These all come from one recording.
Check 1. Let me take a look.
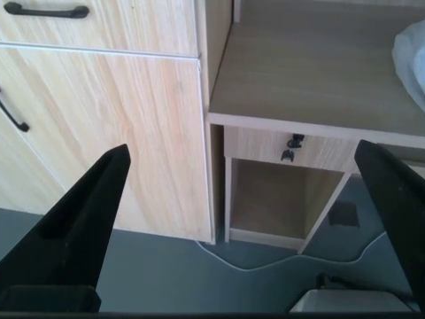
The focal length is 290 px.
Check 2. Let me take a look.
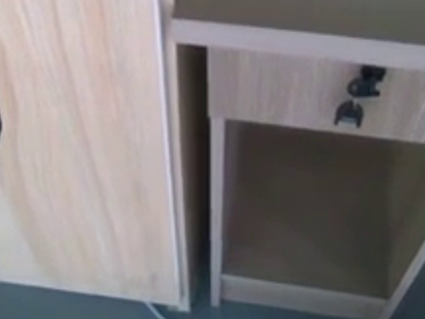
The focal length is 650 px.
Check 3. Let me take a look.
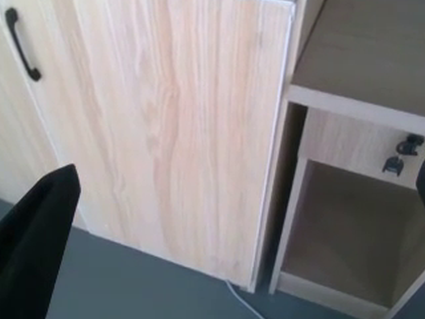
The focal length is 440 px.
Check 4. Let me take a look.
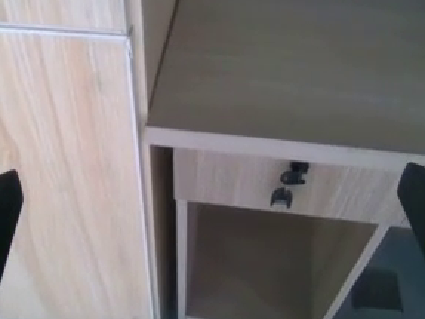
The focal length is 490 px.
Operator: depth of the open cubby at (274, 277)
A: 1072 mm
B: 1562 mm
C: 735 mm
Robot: A: 1072 mm
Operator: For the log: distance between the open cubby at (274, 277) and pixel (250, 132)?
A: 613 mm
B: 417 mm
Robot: A: 613 mm
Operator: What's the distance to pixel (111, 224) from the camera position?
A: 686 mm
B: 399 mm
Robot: A: 686 mm
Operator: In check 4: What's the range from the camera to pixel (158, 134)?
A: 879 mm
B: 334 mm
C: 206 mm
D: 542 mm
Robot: D: 542 mm
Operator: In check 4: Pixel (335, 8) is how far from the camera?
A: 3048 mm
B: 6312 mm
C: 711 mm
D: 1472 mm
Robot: C: 711 mm
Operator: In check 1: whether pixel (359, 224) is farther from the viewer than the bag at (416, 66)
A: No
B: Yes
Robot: B: Yes
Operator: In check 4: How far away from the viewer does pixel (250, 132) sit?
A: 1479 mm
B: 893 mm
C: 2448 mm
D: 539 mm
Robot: D: 539 mm
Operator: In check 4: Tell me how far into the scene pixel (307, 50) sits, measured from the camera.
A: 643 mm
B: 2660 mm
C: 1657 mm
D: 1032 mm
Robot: A: 643 mm
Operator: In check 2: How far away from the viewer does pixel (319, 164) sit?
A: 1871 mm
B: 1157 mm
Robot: B: 1157 mm
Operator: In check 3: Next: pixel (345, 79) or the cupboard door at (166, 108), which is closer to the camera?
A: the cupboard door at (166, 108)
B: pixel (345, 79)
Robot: B: pixel (345, 79)
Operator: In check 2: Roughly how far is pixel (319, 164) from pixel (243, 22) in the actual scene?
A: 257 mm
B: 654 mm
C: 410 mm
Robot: B: 654 mm
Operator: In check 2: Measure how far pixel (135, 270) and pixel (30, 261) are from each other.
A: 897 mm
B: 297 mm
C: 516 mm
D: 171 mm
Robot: D: 171 mm
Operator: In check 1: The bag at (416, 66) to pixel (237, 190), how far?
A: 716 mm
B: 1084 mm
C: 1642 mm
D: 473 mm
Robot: A: 716 mm
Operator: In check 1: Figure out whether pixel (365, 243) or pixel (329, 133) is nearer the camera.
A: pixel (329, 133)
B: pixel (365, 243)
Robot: A: pixel (329, 133)
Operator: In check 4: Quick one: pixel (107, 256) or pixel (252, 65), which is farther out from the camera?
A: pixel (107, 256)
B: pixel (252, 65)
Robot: A: pixel (107, 256)
